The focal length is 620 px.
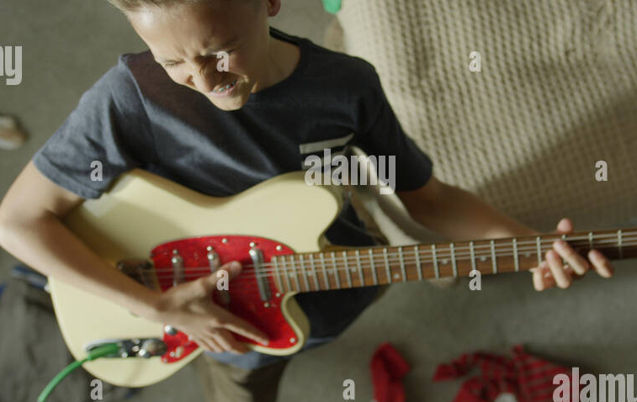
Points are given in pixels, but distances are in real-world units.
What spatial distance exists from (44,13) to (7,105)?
1.08 feet

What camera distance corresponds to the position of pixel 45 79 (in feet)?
4.26

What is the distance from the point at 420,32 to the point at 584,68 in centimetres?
33

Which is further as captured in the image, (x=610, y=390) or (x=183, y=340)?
(x=610, y=390)

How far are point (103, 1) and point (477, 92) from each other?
694 mm

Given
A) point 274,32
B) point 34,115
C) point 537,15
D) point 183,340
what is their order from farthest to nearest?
point 34,115, point 537,15, point 183,340, point 274,32

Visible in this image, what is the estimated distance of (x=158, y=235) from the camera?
919mm

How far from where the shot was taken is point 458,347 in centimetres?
149

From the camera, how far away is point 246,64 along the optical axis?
0.70 meters

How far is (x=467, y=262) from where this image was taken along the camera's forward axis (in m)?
0.87

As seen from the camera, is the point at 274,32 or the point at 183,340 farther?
the point at 183,340

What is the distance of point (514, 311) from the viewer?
1498 mm

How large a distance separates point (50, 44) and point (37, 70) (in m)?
0.10

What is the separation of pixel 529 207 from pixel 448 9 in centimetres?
40

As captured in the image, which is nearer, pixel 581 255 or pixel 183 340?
pixel 581 255

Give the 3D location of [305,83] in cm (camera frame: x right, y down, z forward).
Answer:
(-2, -15, 78)

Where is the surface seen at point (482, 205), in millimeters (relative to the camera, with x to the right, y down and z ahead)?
(260, 8, 968)

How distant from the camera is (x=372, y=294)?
3.60 feet

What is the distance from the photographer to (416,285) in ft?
4.92

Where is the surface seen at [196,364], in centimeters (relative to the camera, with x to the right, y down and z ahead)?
(-26, 36, 136)

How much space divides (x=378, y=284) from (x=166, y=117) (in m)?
0.41

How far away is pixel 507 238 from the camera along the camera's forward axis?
83 cm

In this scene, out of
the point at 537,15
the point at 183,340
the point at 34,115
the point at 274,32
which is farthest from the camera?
the point at 34,115
